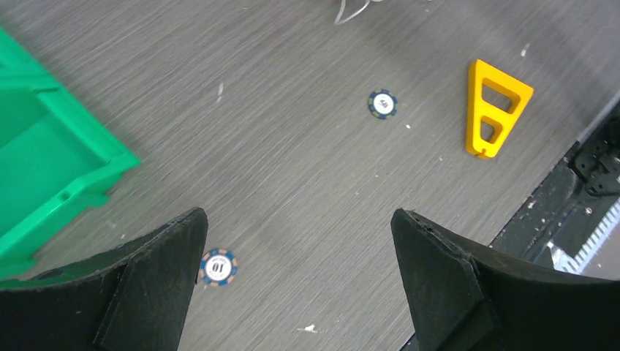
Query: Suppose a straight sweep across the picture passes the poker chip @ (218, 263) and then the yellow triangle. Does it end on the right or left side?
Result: right
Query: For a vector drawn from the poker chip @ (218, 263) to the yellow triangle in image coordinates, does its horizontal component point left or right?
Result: right
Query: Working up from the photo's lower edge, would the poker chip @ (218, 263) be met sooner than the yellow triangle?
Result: yes
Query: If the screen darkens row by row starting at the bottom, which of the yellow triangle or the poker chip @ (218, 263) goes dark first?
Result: the poker chip
